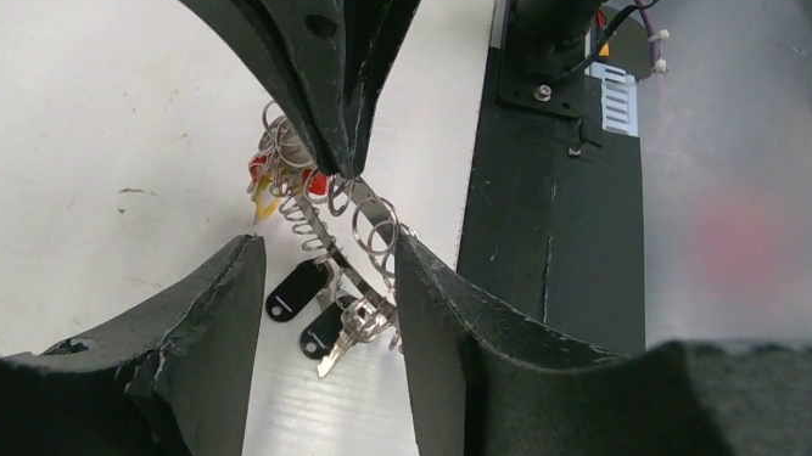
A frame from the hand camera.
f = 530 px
Q1. Q: lateral offset of the black tag at [302, 285] from the end effector's fingertips.
A1. Measured left/right from the fingertips, the black tag at [302, 285] sits 1.9 cm left.

Q2. With 5 cm more along my pointing direction, would I still be short of the black tag at [302, 285]?
A2. yep

